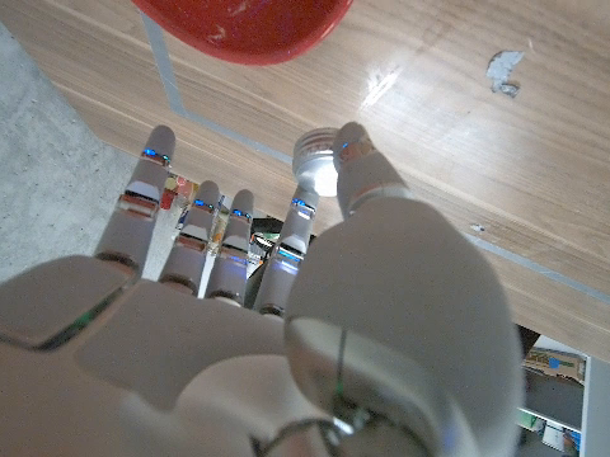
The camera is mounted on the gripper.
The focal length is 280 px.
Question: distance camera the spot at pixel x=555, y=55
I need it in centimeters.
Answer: 18.2 centimeters

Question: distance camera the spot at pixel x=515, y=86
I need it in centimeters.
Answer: 20.5 centimeters

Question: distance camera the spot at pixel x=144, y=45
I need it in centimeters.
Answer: 27.4 centimeters

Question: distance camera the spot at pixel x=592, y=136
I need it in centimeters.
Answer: 22.3 centimeters

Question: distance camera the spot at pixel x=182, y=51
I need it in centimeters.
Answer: 26.4 centimeters

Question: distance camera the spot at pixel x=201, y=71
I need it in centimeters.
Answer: 28.2 centimeters

